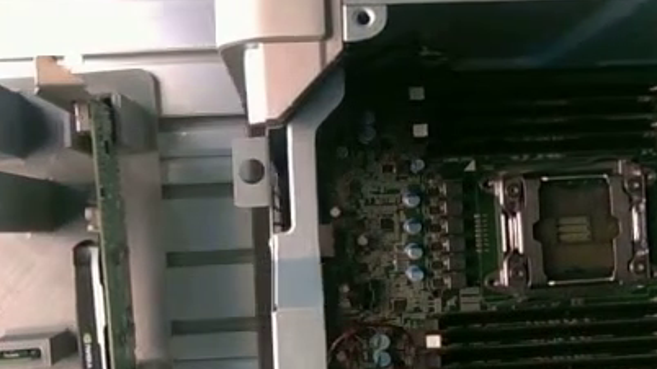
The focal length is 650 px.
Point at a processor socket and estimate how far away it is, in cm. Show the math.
Pixel: (572, 224)
Opposite edges: (496, 233), (646, 219)
Apparent size = sqrt((646 - 496)^2 + (233 - 219)^2) = 151 px
True size ≈ 8.6 cm
Distance from the camera = focal length * true size / apparent size = 650 * 8.6 / 151 = 37.0 cm
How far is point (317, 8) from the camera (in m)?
0.213
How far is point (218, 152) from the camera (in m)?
0.382
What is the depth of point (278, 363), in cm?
21.0
